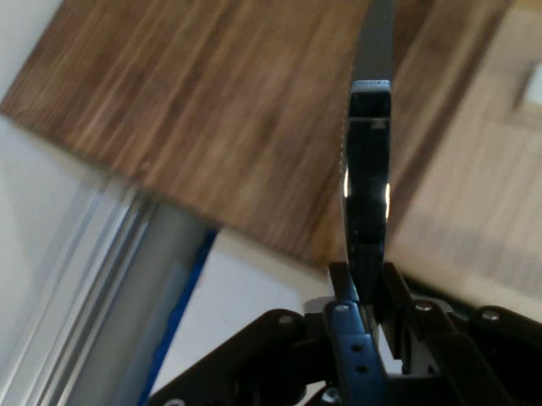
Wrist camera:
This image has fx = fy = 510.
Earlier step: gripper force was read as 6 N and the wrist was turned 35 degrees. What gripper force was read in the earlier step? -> 6 N
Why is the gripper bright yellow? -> It isn't yellow; it's mostly black.
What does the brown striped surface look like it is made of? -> It looks like it is made of wood.
Compute the depth of the spot at x=212, y=118 in camera coordinates. Answer in centimeters. -> ~44.2 centimeters.
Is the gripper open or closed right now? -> Closed, on a shiny dark handle.
